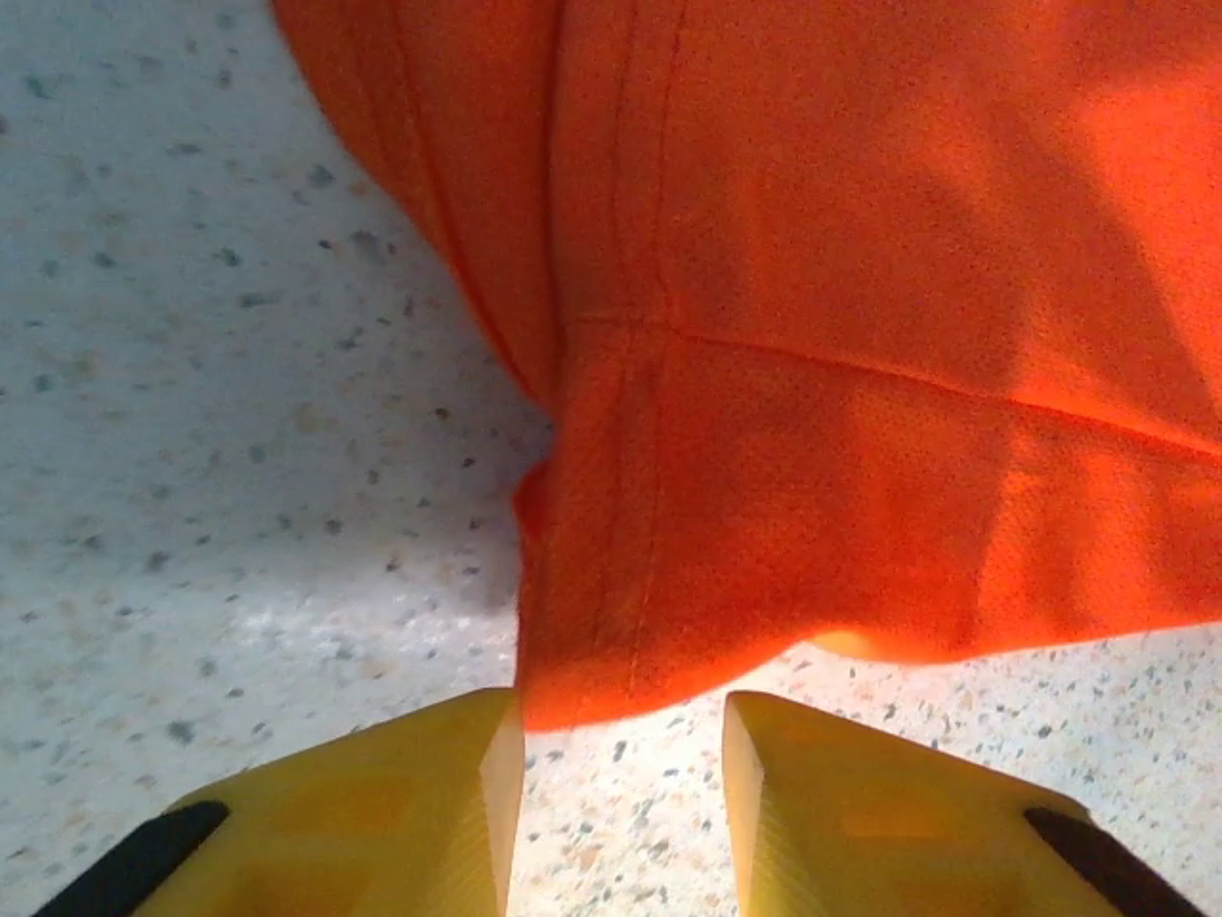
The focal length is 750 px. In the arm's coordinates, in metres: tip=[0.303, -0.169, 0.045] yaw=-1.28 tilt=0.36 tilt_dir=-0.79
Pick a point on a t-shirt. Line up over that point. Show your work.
T-shirt: at (611, 633)
Spot straight below the gripper: (576, 641)
Gap right in the picture ≈ 0.005 m
Gap up in the picture ≈ 0.000 m
Picture right, in the arm's axes = (cos(yaw), sin(yaw)) = (cos(-1.28), sin(-1.28)) = (0.287, -0.958)
Picture up, in the arm's axes = (-sin(yaw), cos(yaw)) = (0.958, 0.287)
Move = gap right × picture right + gap up × picture up = 0.005 × (0.287, -0.958) + 0.000 × (0.958, 0.287) = (0.001, -0.005) m
Target = tip + move = (0.303, -0.169) + (0.001, -0.005) = (0.304, -0.174) m
Length of the move = √(0.001² + (-0.005)²) = 0.005 m
Lined up before the move (within 0.02 m)? 0.005 < 0.02, so yes
